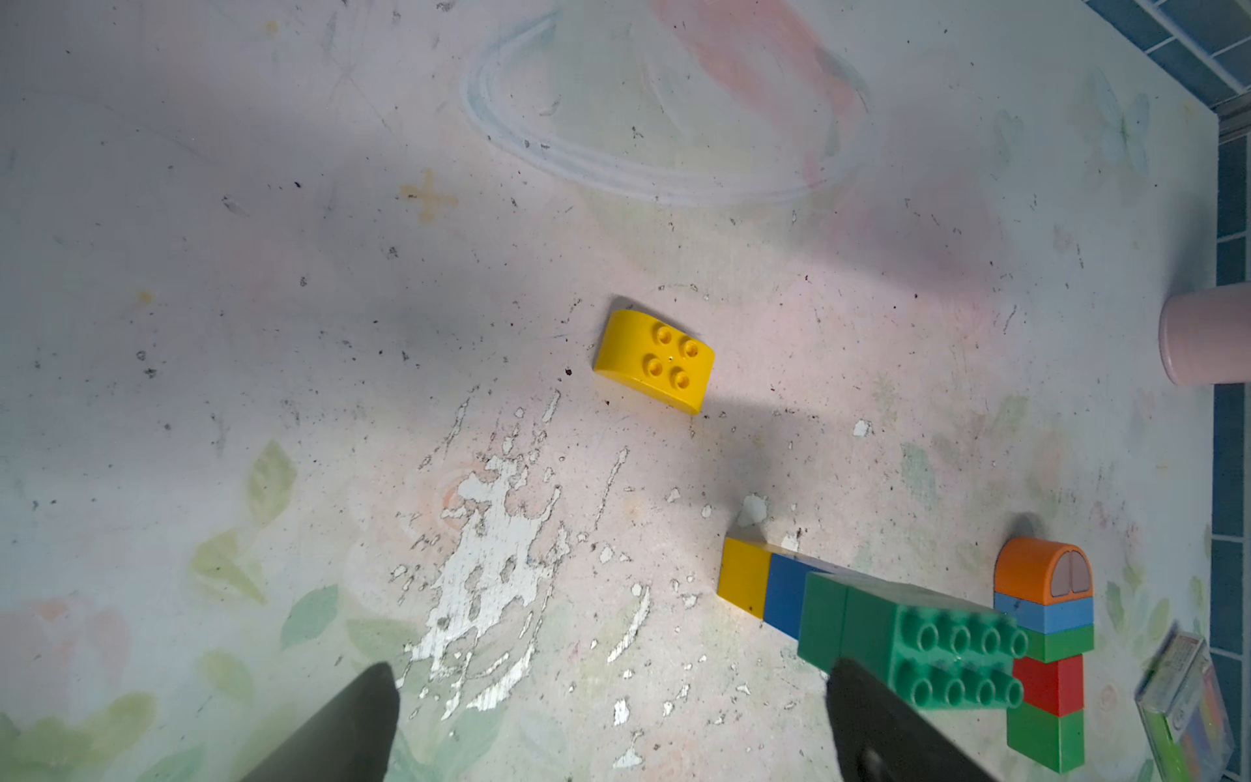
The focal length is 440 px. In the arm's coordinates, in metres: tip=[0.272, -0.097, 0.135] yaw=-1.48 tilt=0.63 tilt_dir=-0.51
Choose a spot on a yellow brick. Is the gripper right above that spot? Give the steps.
Yellow brick: at (653, 360)
Spot straight below the gripper: (513, 542)
Error right in the image ≈ 0.064 m
Error up in the image ≈ 0.082 m
Image right, in the arm's axes = (cos(yaw), sin(yaw)) = (cos(-1.48), sin(-1.48)) = (0.091, -0.996)
Image up, in the arm's axes = (-sin(yaw), cos(yaw)) = (0.996, 0.091)
Move = error right * image right + error up * image up = 0.064 * (0.091, -0.996) + 0.082 * (0.996, 0.091) = (0.087, -0.056) m
Goal = tip + move = (0.272, -0.097) + (0.087, -0.056) = (0.359, -0.153) m
Length of the move = sqrt(0.087^2 + (-0.056)^2) = 0.103 m
Lined up (within 0.02 m)? 0.103 >= 0.02, so no
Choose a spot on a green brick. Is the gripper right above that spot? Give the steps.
Green brick: at (1049, 737)
Spot straight below the gripper: (513, 542)
Error right in the image ≈ 0.379 m
Error up in the image ≈ -0.156 m
Image right, in the arm's axes = (cos(yaw), sin(yaw)) = (cos(-1.48), sin(-1.48)) = (0.091, -0.996)
Image up, in the arm's axes = (-sin(yaw), cos(yaw)) = (0.996, 0.091)
Move = error right * image right + error up * image up = 0.379 * (0.091, -0.996) + (-0.156) * (0.996, 0.091) = (-0.121, -0.392) m
Goal = tip + move = (0.272, -0.097) + (-0.121, -0.392) = (0.151, -0.489) m
Length of the move = sqrt((-0.121)^2 + (-0.392)^2) = 0.410 m
Lined up (within 0.02 m)? 0.410 >= 0.02, so no
